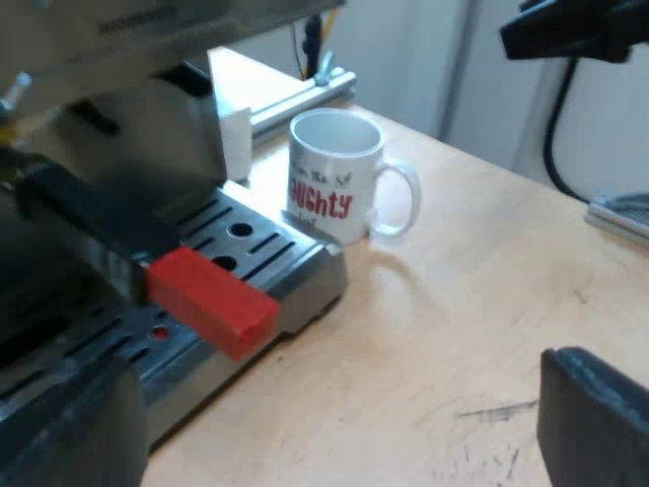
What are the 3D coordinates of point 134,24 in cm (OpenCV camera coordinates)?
(-7.8, -9.3, 24.5)

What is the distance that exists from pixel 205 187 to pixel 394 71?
3.709ft

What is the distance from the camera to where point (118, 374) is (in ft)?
0.35

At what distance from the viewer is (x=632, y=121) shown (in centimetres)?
137.4

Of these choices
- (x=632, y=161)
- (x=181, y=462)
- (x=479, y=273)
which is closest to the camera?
(x=181, y=462)

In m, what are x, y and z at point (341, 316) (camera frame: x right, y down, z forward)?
(0.007, 0.046, 0.488)

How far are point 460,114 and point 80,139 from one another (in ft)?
4.17

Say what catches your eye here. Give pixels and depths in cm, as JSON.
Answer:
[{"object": "white mug", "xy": [335, 179], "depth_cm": 50.3}]

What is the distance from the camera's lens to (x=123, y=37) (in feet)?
0.80

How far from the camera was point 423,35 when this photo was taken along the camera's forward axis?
143.1cm

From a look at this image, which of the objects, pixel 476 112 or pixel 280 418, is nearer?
pixel 280 418

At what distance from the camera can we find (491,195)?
649mm

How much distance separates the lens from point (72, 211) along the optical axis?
9.18 inches

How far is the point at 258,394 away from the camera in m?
0.42

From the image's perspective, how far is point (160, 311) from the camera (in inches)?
15.49

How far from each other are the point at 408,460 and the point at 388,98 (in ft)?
4.27

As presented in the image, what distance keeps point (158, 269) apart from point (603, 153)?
143.4 centimetres

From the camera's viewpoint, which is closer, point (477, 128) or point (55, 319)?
point (55, 319)
